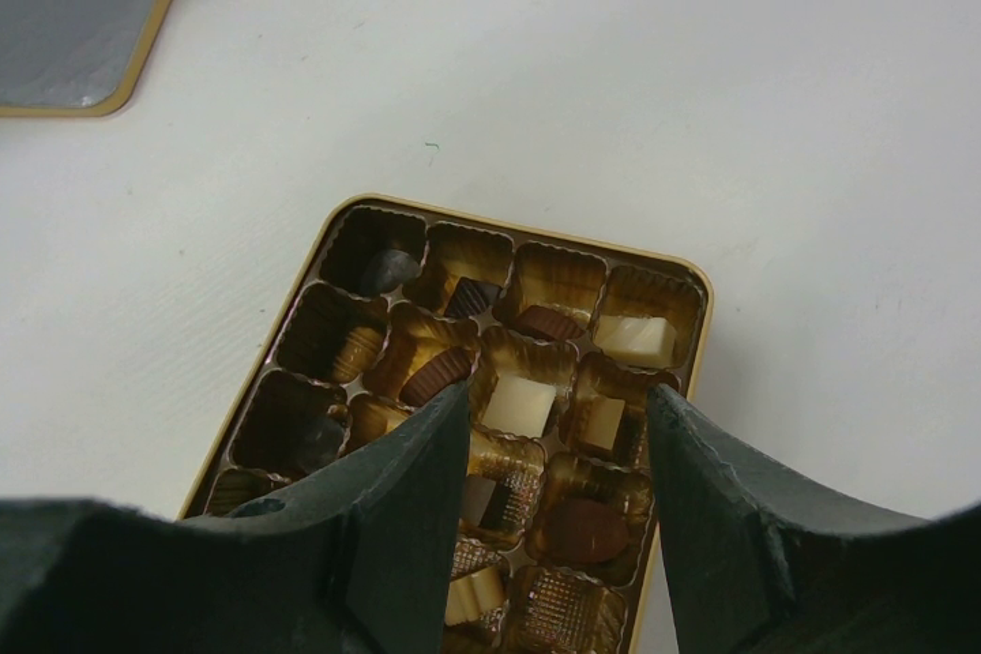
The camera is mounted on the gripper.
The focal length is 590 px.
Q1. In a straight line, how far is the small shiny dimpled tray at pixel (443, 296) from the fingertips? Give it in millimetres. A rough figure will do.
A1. roughly 152 mm

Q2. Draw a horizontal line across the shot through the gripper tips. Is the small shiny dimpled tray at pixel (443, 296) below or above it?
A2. above

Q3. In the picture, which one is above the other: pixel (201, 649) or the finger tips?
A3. the finger tips

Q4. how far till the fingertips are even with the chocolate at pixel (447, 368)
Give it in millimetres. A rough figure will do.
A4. roughly 71 mm

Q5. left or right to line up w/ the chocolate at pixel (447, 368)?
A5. left

